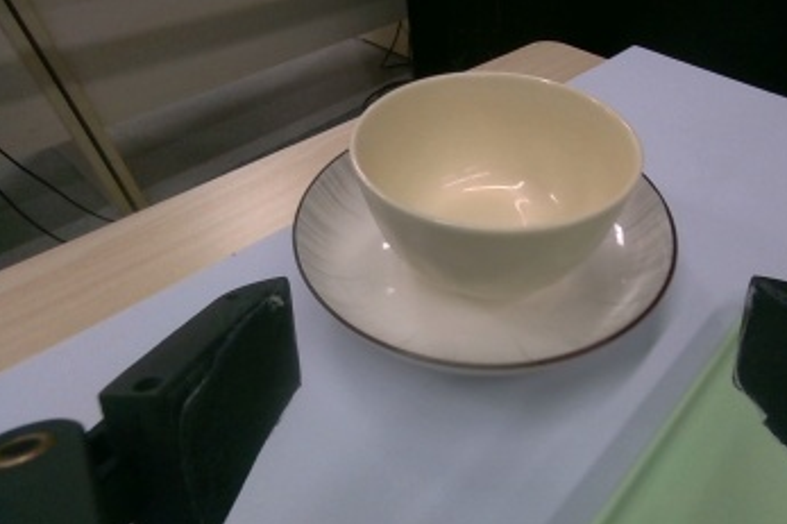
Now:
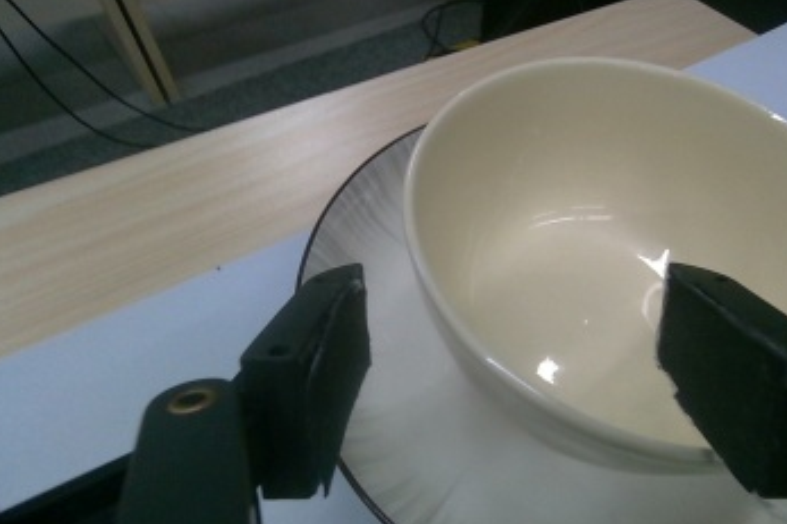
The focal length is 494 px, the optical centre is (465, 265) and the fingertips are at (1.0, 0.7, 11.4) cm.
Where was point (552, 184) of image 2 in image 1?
[452, 161]
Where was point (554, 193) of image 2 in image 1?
[453, 163]
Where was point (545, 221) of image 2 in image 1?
[449, 183]
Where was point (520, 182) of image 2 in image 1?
[429, 161]
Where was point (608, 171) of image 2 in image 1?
[487, 145]
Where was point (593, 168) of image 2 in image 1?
[476, 146]
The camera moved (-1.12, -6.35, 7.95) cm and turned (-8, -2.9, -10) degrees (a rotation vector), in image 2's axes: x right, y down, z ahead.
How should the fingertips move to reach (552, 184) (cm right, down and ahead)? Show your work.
In image 1: (452, 161)
Lens distortion: small
Corrected for the turn = (452, 161) rotated by (8, 2.9, 10) degrees = (502, 88)
Parallax in y = 88 - 184 = -96 px
Pixels from centre = 88 - 265 = -177 px
Depth = (focal length * move down - pixels from centre * move ahead) / parallax = (494 * (-6.35) - (-177) * 7.95) / (-96) = (-3136.9 - (-1407.15)) / (-96) = -1729.75 / (-96) = 18.0 cm
Right of the camera = (x - centre x) * depth / focal length = (552 - 465) * 18.0 / 494 = 3.2 cm
Down from the camera = (y - centre y) * depth / focal length = (184 - 265) * 18.0 / 494 = -3.0 cm
From the fingertips = (right, down, depth) - fingertips = (3.2, -3.0, 18.0) - (1.0, 0.7, 11.4) = (2.2, -3.7, 6.6) cm
Between the fingers? no
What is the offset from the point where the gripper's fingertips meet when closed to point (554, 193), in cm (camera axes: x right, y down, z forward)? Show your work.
In image 1: (453, 163)
Lens distortion: small
Corrected for the turn = (453, 163) rotated by (8, 2.9, 10) degrees = (503, 90)
Parallax in y = 90 - 193 = -103 px
Pixels from centre = 90 - 265 = -175 px
Depth = (focal length * move down - pixels from centre * move ahead) / parallax = (494 * (-6.35) - (-175) * 7.95) / (-103) = (-3136.9 - (-1391.25)) / (-103) = -1745.65 / (-103) = 16.9 cm
Right of the camera = (x - centre x) * depth / focal length = (554 - 465) * 16.9 / 494 = 3.0 cm
Down from the camera = (y - centre y) * depth / focal length = (193 - 265) * 16.9 / 494 = -2.5 cm
From the fingertips = (right, down, depth) - fingertips = (3.0, -2.5, 16.9) - (1.0, 0.7, 11.4) = (2.0, -3.2, 5.5) cm
Between the fingers? no
